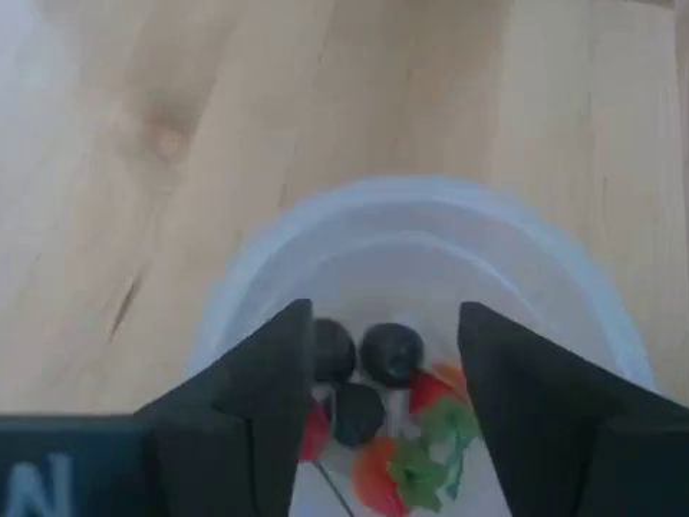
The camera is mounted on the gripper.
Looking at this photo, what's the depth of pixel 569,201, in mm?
The range from the camera to pixel 569,201 is 212 millimetres.

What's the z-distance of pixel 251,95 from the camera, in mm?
The distance between the lens and pixel 251,95 is 227 millimetres.

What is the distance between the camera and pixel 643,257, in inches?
Measured from the camera, pixel 643,257 is 8.1 inches away.

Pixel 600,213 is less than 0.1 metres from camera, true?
No

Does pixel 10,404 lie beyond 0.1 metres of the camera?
Yes

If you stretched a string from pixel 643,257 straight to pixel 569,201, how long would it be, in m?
The segment joining pixel 643,257 and pixel 569,201 has a length of 0.040 metres.

